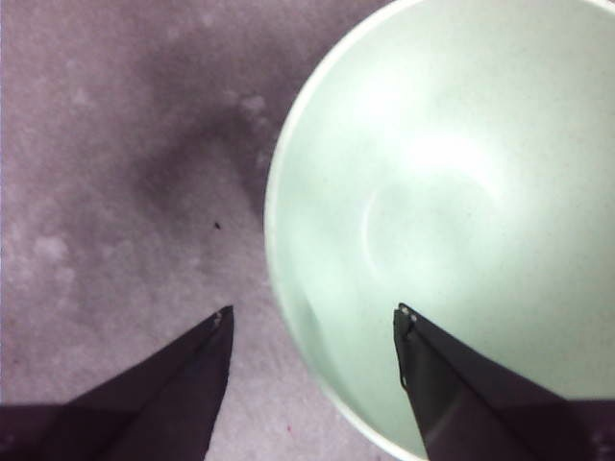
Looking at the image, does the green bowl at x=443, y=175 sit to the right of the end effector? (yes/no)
yes
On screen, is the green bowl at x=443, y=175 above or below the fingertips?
above
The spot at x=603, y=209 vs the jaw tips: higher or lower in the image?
higher
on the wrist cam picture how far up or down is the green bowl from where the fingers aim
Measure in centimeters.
up: 2.1
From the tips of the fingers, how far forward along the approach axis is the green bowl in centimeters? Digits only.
10.0
